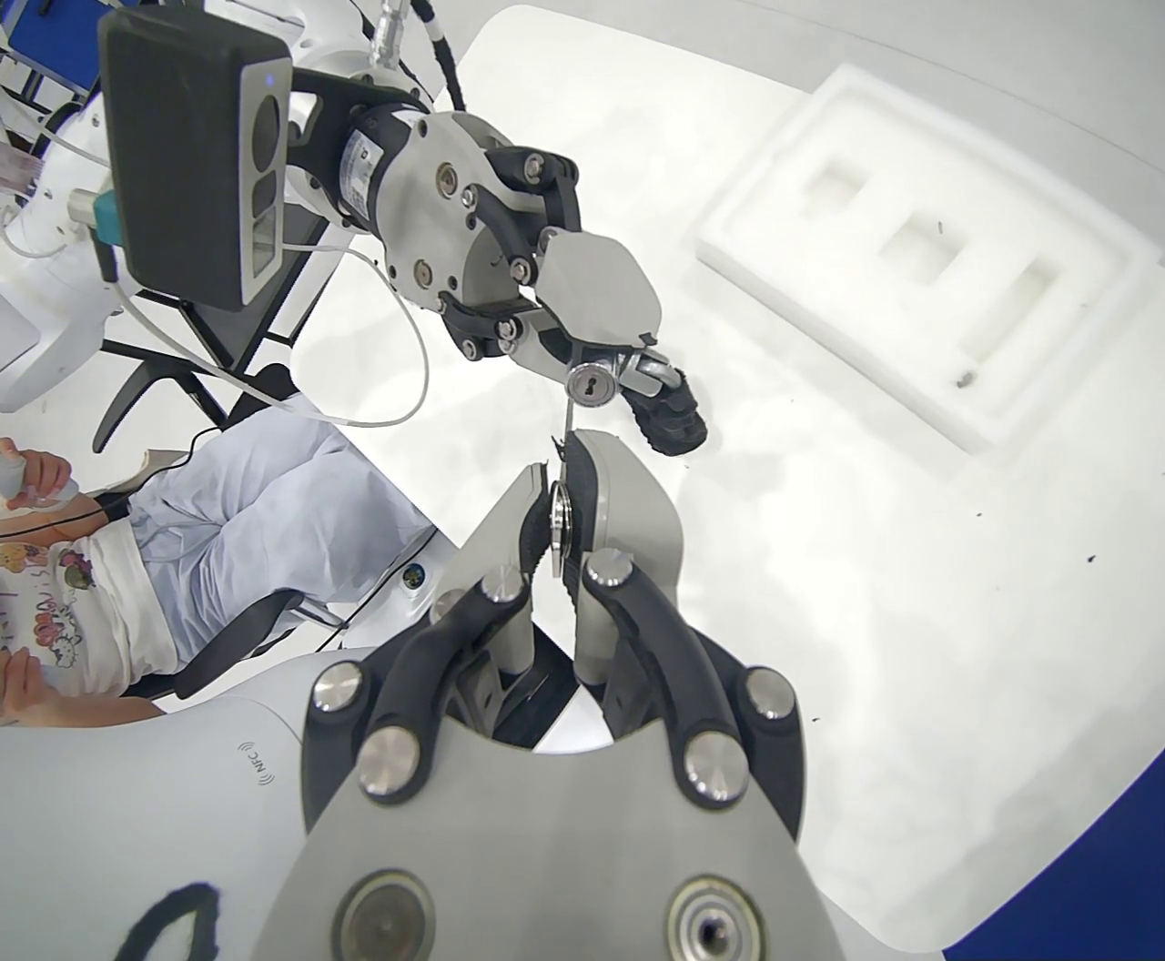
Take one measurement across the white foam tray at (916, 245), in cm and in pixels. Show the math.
Physical size ≈ 21.9 cm
Edge pixels: (845, 359), (1000, 143)
Size in pixels = √((1000 − 845)² + (359 − 143)²) = 266 px
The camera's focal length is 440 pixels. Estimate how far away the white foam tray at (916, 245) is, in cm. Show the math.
Distance from the camera = focal length × physical size / size in pixels = 440 × 21.9 / 266 = 36.2 cm
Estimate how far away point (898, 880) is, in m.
0.341
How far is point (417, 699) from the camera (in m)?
0.064
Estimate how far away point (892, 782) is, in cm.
35.2
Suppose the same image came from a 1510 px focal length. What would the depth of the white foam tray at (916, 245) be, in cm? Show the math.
Distance from the camera = focal length × physical size / size in pixels = 1510 × 21.9 / 266 = 124.3 cm
